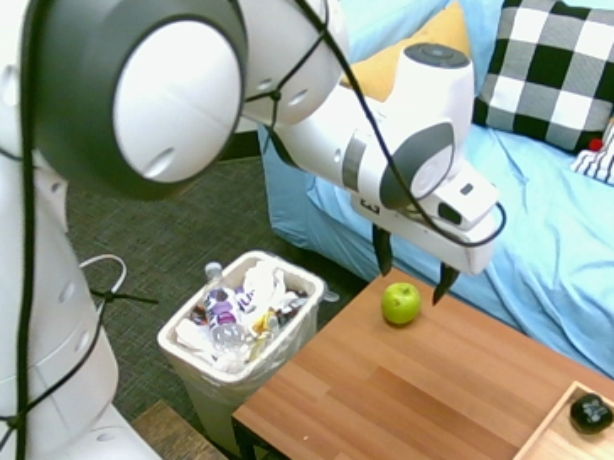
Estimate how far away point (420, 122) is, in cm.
65.4
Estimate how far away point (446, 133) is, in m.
0.668
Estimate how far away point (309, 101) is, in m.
0.473
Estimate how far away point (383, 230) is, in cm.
89.3
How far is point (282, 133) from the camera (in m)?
0.683
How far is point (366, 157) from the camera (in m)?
0.648
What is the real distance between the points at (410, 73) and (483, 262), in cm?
24.9
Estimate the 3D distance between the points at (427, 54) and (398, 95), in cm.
5.4
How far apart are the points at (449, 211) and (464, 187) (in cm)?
3.5
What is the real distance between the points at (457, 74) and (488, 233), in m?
0.195
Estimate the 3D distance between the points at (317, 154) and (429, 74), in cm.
13.4
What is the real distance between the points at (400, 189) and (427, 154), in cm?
4.2
